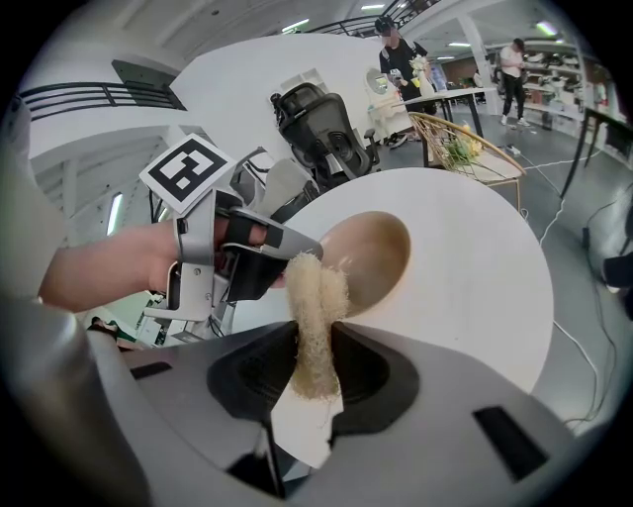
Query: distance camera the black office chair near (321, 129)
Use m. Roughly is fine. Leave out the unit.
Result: 0.87
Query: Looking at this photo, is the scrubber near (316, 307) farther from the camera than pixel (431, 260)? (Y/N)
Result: N
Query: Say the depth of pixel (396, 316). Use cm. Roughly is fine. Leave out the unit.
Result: 13
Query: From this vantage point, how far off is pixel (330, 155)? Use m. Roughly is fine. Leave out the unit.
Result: 1.00
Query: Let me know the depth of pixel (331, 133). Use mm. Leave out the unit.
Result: 898
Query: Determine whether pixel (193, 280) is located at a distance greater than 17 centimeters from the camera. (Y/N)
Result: N
